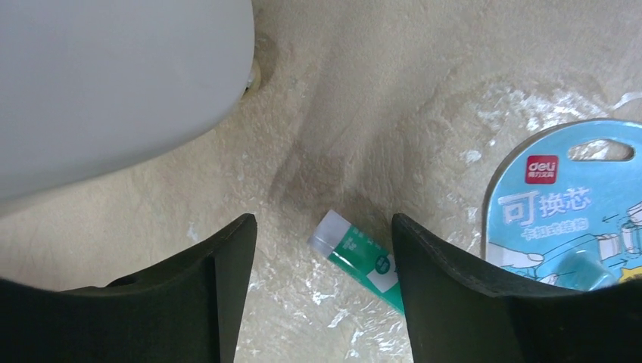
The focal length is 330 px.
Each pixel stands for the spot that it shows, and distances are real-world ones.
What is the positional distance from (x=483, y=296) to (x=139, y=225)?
183 millimetres

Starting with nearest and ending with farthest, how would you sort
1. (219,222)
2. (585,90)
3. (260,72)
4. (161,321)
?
(161,321), (585,90), (260,72), (219,222)

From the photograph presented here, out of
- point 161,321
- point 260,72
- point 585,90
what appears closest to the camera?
point 161,321

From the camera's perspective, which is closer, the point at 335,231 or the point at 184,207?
the point at 335,231

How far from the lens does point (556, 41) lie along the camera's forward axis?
0.12m

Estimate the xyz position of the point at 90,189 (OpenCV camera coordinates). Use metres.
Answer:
(-0.137, 0.001, 0.188)

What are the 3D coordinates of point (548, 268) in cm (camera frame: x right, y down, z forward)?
(9.5, 3.5, 14.0)

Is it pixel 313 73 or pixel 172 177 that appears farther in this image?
pixel 172 177

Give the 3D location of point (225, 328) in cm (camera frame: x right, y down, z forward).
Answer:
(-3.3, 4.5, 10.4)

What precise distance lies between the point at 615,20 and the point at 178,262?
172 millimetres

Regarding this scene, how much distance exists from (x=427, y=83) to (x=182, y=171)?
12.8 cm

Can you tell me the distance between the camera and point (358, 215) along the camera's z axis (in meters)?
0.16

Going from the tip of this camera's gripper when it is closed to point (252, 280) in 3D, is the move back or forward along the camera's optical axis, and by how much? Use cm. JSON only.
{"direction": "forward", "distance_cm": 2.6}

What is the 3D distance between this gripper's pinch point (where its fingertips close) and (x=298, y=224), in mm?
19

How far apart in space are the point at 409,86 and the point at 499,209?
6.5cm

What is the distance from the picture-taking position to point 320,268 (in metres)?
0.17

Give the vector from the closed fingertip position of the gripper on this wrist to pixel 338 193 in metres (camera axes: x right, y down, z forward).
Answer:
(0.007, -0.012, 0.007)

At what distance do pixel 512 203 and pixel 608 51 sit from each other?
66 mm

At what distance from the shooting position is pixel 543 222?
137mm

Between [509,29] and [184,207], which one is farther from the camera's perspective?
[184,207]

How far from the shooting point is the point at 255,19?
0.15m

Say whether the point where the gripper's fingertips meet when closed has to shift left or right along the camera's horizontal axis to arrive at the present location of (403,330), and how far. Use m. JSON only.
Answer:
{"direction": "right", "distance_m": 0.040}

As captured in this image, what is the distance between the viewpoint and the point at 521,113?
0.13 m

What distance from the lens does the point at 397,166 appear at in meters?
0.15

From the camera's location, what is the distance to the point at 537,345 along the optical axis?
5.3 centimetres

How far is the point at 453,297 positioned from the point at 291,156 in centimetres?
10.1

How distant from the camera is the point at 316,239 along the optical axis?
5.73 inches
